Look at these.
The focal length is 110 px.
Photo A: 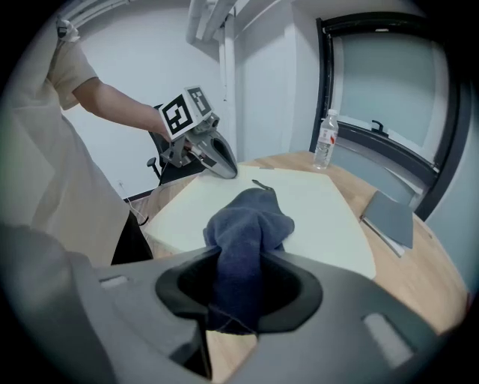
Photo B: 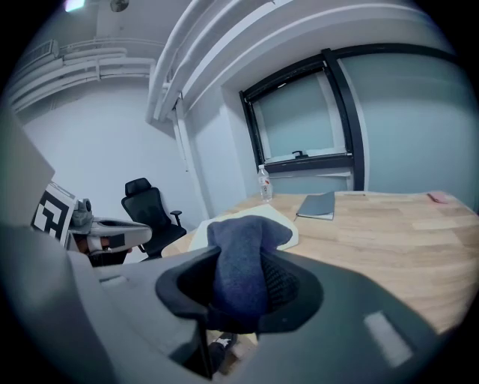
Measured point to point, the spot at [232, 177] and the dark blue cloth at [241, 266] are 112.1 cm apart.
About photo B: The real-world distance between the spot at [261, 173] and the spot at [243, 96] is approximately 98.4 cm.
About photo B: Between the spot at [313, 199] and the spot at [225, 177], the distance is 94.1 cm.
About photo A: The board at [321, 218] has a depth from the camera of 14.4 cm.
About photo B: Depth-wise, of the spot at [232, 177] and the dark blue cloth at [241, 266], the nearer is the dark blue cloth at [241, 266].
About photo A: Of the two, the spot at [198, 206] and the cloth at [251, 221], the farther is the spot at [198, 206].
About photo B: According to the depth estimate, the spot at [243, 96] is 102.7 cm from the camera.
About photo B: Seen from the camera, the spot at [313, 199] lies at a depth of 51.5 cm.
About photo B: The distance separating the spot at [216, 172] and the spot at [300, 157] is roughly 95.7 cm.
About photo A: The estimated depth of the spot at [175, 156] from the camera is 23.1 cm.
